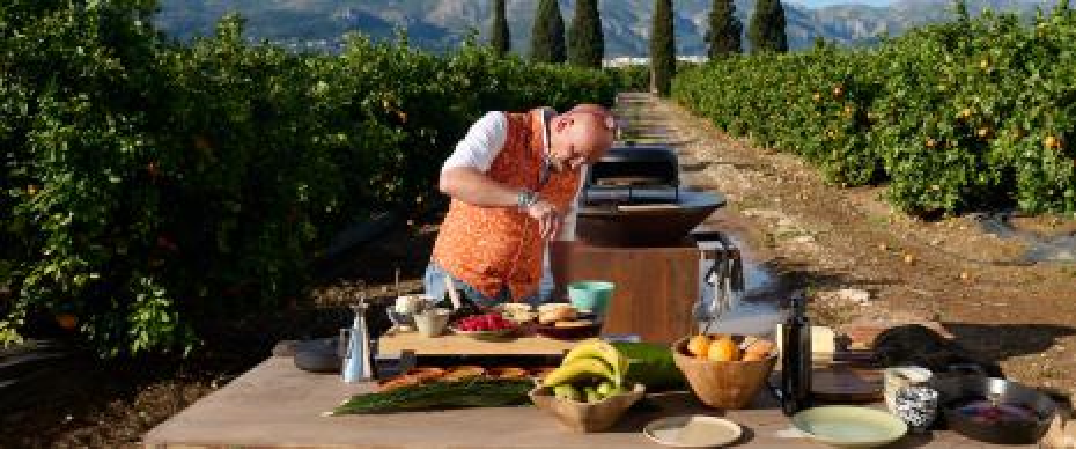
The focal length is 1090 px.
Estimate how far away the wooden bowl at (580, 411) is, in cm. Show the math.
Edges: (528, 395), (644, 394)
Real size ≈ 31.4 cm
Size in the image = √((644 − 528)² + (395 − 394)²) = 116 px
Depth = focal length × real size / size in the image = 1090 × 31.4 / 116 = 295.1 cm
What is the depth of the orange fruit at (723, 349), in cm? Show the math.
Edges: (707, 349), (739, 349)
Real size ≈ 9.4 cm
Size in the image = 739 − 707 = 32 px
Depth = focal length × real size / size in the image = 1090 × 9.4 / 32 = 320.2 cm
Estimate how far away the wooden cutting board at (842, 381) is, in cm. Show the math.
Edges: (811, 384), (882, 385)
Real size ≈ 22.3 cm
Size in the image = √((882 − 811)² + (385 − 384)²) = 71 px
Depth = focal length × real size / size in the image = 1090 × 22.3 / 71 = 342.4 cm
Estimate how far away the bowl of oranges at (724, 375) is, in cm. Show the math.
Edges: (673, 352), (772, 371)
Real size ≈ 29.0 cm
Size in the image = √((772 − 673)² + (371 − 352)²) = 101 px
Depth = focal length × real size / size in the image = 1090 × 29.0 / 101 = 313.0 cm
